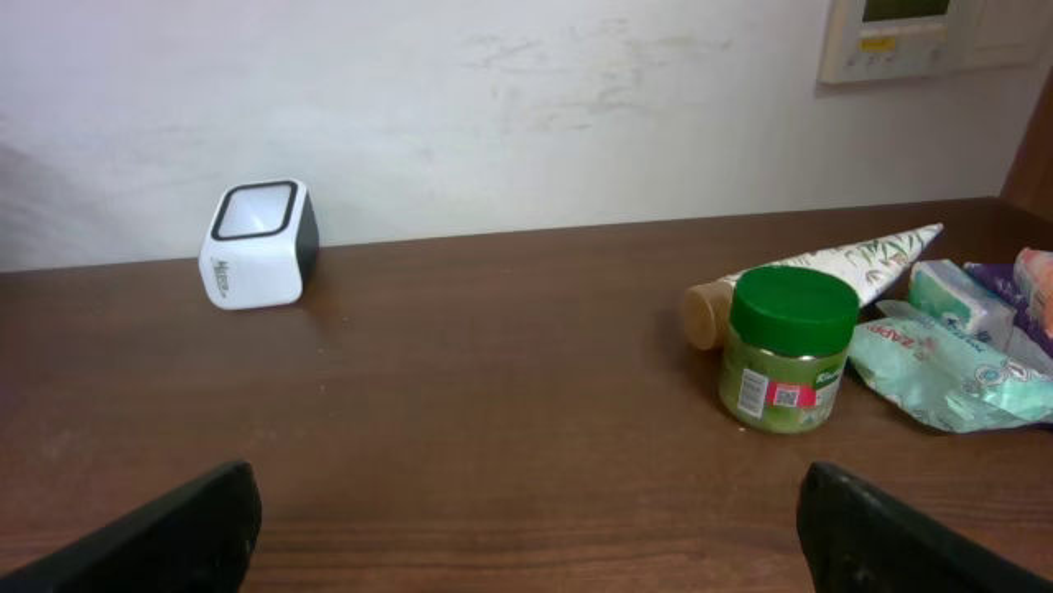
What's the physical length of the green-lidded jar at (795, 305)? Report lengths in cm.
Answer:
10.0 cm
